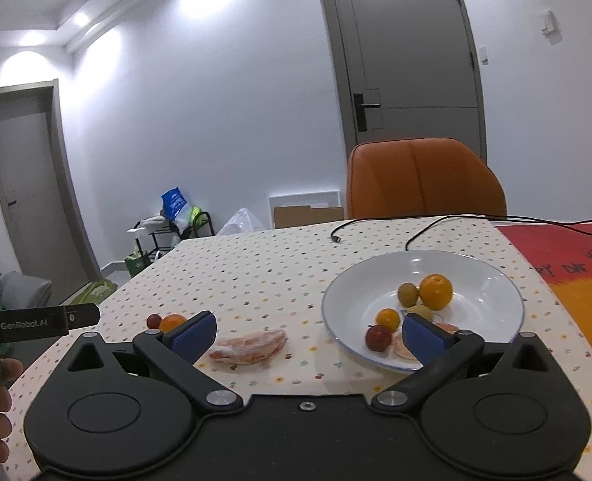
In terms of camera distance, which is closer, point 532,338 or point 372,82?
point 532,338

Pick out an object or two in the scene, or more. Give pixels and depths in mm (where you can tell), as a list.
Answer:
- grey door [405,69]: 1391 mm
- red fruit [378,337]: 245 mm
- bigger orange [436,291]: 276 mm
- peeled citrus segment [248,346]: 267 mm
- orange chair [424,178]: 714 mm
- black cable [381,218]

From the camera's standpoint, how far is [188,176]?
1959mm

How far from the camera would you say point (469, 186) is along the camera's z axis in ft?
2.237

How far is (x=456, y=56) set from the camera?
50.04 inches

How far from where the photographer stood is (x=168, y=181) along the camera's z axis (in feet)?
6.609

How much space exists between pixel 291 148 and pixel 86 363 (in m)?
1.769

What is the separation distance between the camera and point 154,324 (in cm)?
33.1

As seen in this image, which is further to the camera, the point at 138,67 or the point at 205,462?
the point at 138,67

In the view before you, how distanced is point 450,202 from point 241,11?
69.31 inches

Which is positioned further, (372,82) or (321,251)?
(372,82)

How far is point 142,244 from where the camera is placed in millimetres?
2117

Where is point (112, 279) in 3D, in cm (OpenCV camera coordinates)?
(-175.5, 36.1, 237.8)

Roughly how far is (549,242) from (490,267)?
0.784ft

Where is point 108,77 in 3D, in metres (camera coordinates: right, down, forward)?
(-1.608, -1.382, 1.804)

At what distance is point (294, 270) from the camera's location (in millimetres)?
443

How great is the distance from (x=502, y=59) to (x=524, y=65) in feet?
0.781

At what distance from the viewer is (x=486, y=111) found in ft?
4.282
